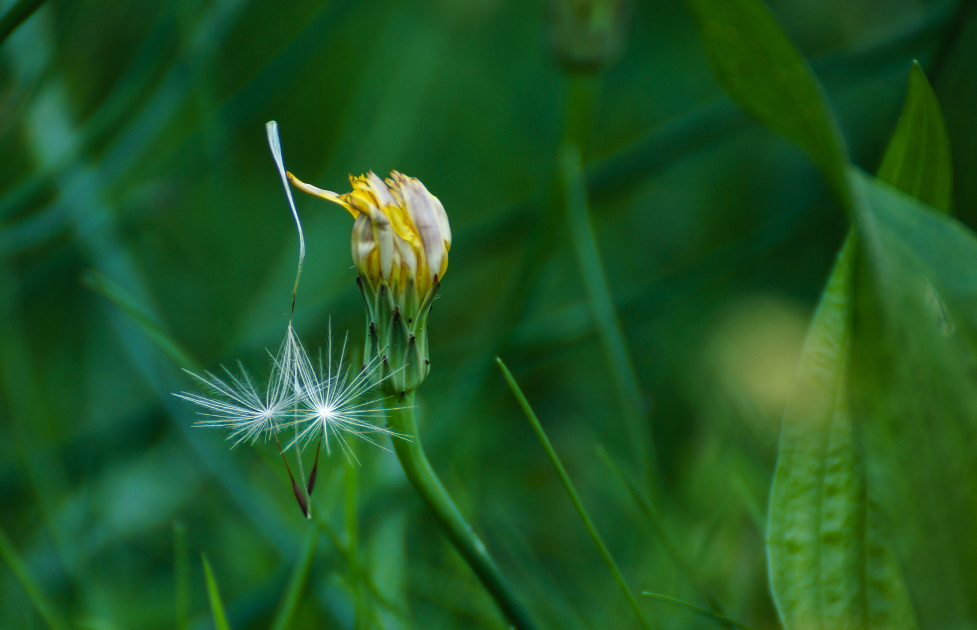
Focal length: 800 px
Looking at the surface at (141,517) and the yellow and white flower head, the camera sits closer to the yellow and white flower head.
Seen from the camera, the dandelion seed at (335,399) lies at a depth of 0.07 meters.
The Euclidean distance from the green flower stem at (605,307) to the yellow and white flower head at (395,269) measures 0.05 meters.
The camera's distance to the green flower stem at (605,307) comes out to 0.11 meters.
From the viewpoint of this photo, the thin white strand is 0.06 meters away.
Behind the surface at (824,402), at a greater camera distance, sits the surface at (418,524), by 0.07 meters.
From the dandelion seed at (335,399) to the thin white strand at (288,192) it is 0.02 meters.
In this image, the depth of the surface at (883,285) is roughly 0.05 meters.
